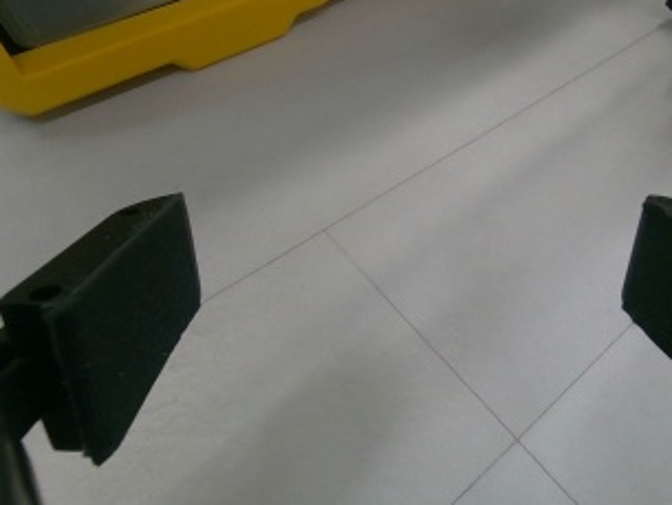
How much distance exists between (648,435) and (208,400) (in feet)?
0.417

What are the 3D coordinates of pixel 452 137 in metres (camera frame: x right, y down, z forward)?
(0.049, -0.048, 0.198)

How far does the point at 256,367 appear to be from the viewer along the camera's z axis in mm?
145

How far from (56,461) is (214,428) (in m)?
0.039

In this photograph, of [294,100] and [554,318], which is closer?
[554,318]

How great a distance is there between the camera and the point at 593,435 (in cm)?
12.9

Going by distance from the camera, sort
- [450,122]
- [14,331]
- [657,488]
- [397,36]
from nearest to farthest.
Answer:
[14,331] < [657,488] < [450,122] < [397,36]

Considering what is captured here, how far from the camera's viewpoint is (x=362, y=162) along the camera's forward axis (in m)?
0.191

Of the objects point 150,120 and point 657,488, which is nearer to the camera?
point 657,488

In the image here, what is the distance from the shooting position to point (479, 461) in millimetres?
127

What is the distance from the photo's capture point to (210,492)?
0.125 metres

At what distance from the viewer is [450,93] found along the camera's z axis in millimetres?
214

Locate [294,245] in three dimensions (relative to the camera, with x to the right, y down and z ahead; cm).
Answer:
(-1.4, -0.2, 16.9)

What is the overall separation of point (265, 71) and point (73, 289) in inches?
7.11

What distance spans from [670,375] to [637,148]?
10.3cm

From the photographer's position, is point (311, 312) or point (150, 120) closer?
point (311, 312)

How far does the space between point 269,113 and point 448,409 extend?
14.0 centimetres

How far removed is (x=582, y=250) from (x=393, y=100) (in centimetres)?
10.3

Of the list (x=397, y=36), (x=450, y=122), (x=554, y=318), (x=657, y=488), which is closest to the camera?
(x=657, y=488)

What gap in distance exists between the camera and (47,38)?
0.196m

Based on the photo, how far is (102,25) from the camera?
203mm

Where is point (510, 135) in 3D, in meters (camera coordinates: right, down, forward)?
(0.074, -0.050, 0.199)

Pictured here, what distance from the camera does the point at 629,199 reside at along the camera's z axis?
0.178 meters
